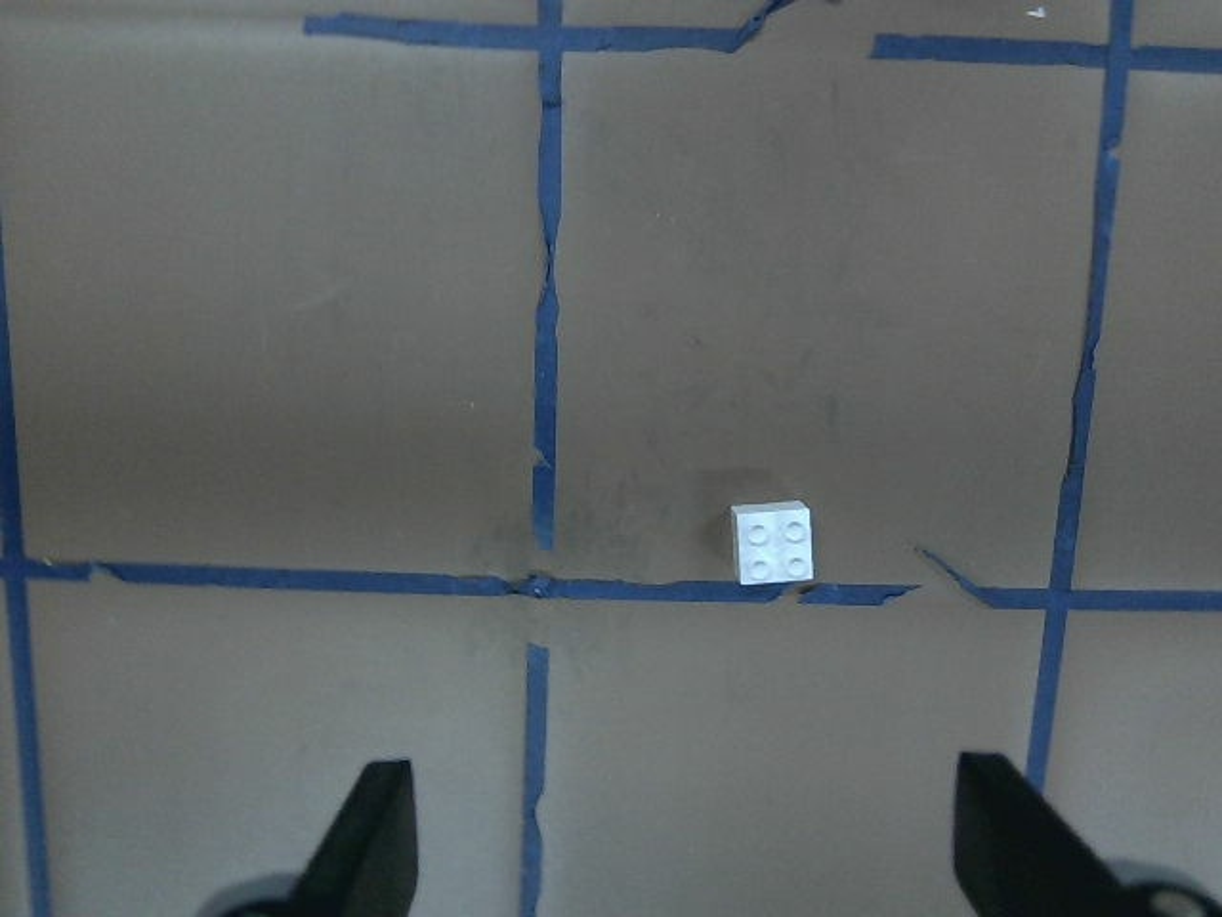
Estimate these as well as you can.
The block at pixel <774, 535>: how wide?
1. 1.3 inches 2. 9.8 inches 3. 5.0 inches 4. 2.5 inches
1. 1.3 inches
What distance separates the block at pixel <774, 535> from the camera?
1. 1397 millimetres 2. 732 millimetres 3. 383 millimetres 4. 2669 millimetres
3. 383 millimetres
